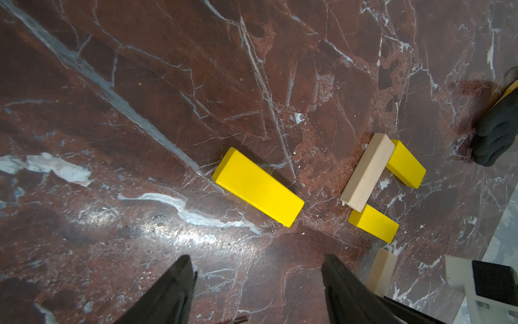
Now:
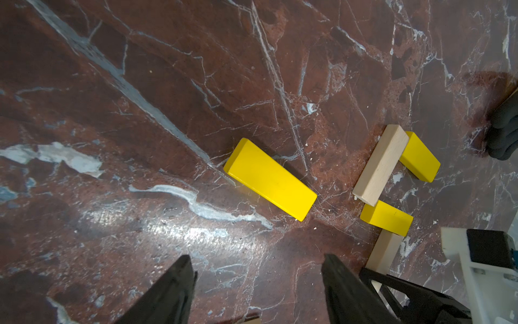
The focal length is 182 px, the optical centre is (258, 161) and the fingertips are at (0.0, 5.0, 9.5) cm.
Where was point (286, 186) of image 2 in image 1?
[274, 194]
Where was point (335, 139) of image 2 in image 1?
[323, 147]
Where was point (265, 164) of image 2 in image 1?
[252, 173]
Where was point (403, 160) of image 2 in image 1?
[389, 167]
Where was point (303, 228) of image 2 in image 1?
[291, 233]
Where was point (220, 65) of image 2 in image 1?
[208, 77]
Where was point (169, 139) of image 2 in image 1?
[158, 148]
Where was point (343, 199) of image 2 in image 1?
[331, 204]
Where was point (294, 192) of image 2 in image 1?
[281, 200]
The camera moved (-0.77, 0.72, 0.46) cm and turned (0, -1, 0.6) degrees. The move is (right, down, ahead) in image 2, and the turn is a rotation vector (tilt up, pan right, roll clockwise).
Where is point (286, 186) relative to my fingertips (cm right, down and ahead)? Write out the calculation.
Match in image 1: (274, 194)
Lens distortion: small
Corrected for the turn = (274, 194) rotated by (0, 1, -0.6) degrees = (278, 194)
Disparity in x = 278 - 286 = -8 px, too small to triangulate
Depth by eye ≈ 16.1 cm
Right of the camera = (x - centre x) * depth / focal length = (286 - 258) * 16.1 / 182 = 2.5 cm
Down from the camera = (y - centre y) * depth / focal length = (186 - 161) * 16.1 / 182 = 2.2 cm
From the fingertips = (right, down, depth) - fingertips = (2.5, 2.2, 16.1) - (0.0, 5.0, 9.5) = (2.5, -2.8, 6.6) cm
Between the fingers? no
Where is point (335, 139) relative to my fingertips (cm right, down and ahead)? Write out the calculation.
Match in image 1: (323, 147)
Lens distortion: small
Corrected for the turn = (323, 147) rotated by (0, 1, -0.6) degrees = (326, 146)
Disparity in x = 326 - 335 = -9 px, too small to triangulate
Depth by eye ≈ 19.4 cm
Right of the camera ≈ 8.3 cm
Down from the camera ≈ -2.1 cm
From the fingertips = (right, down, depth) - fingertips = (8.3, -2.1, 19.4) - (0.0, 5.0, 9.5) = (8.3, -7.1, 9.9) cm
Between the fingers? no
